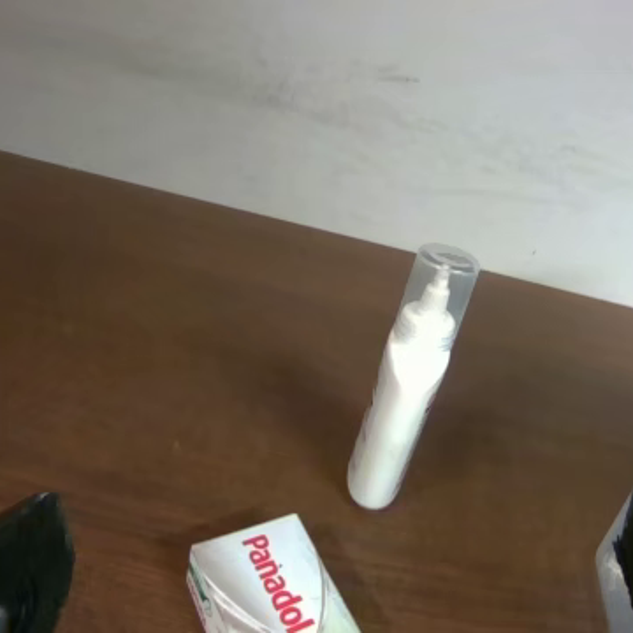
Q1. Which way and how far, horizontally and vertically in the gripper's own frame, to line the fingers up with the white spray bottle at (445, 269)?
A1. 4.2 centimeters to the right; 2.2 centimeters down

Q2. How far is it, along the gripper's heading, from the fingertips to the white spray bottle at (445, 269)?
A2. 16.9 centimeters

